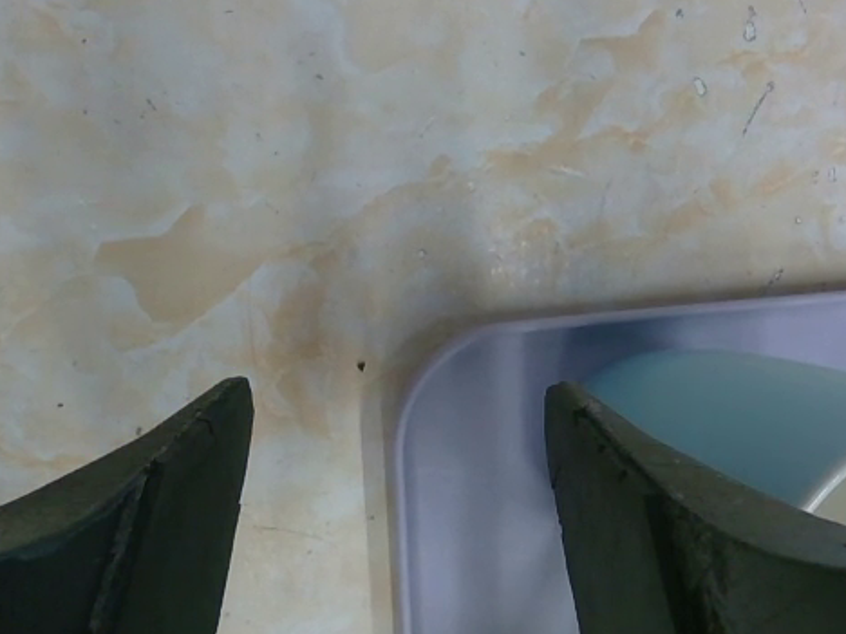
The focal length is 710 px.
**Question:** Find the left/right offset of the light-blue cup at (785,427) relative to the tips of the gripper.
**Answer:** right by 0.075 meters

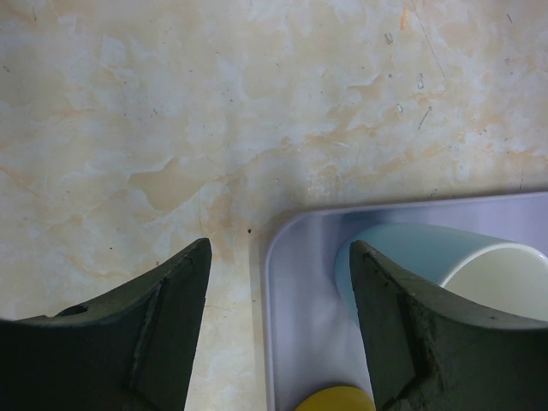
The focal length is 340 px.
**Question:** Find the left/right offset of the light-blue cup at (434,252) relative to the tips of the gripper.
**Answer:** right by 0.069 meters

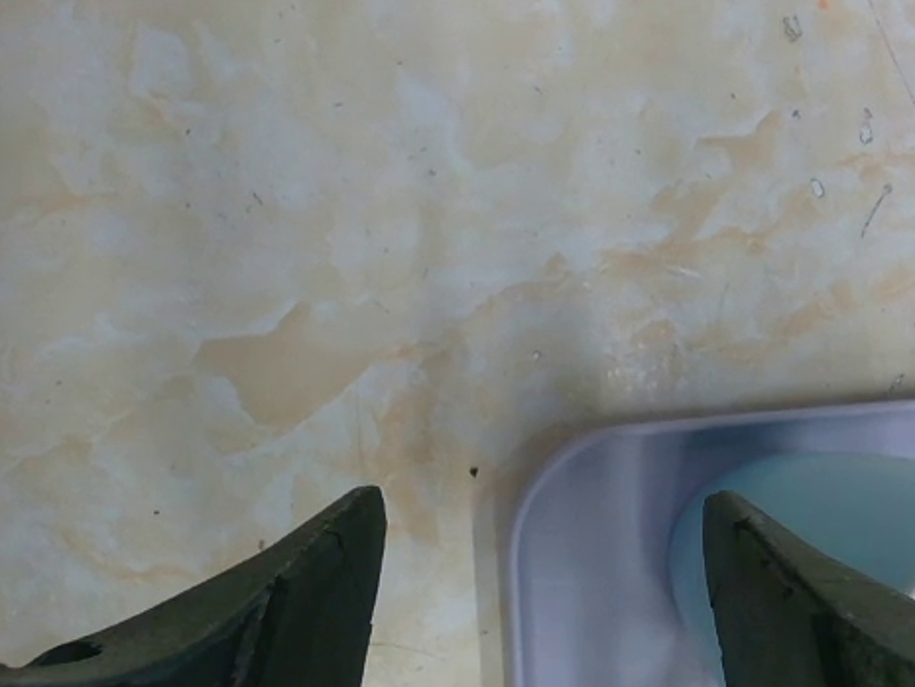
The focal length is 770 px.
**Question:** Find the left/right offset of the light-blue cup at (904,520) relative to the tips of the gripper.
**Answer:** right by 0.070 meters

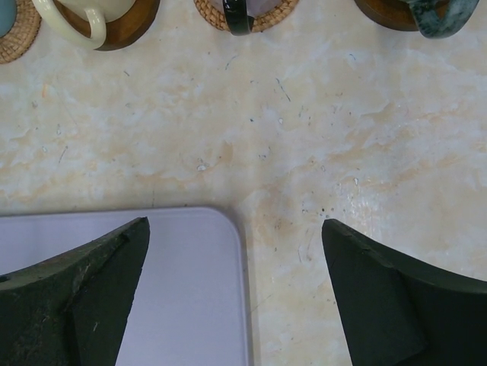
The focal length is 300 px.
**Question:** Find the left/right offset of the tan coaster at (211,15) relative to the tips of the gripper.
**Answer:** left by 0.024 meters

